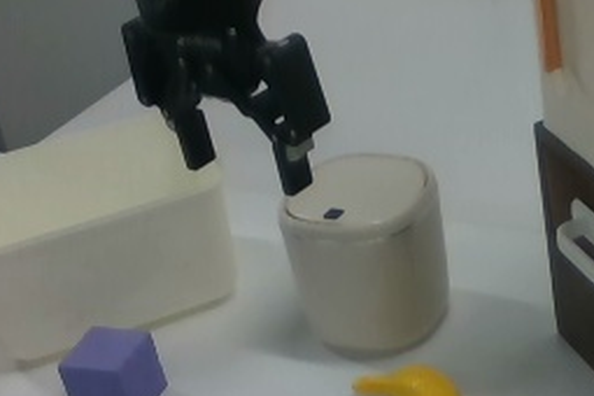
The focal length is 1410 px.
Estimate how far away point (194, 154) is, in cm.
94.1
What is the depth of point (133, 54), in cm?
91.3
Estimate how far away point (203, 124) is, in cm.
94.2
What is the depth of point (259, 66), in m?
0.87
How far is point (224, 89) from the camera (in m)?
0.86
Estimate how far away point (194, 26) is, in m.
0.83
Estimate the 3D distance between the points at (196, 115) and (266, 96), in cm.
8.9
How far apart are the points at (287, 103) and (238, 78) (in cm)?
4.1
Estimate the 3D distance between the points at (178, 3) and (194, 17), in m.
0.01
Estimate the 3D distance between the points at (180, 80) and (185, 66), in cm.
1.7
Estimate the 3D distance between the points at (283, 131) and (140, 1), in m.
0.11
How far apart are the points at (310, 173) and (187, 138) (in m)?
0.10
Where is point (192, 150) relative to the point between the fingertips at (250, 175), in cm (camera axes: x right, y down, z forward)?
-4.1, -1.8, 1.3
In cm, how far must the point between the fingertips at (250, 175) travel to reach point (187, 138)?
5.0
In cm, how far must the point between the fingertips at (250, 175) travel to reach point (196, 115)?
5.6
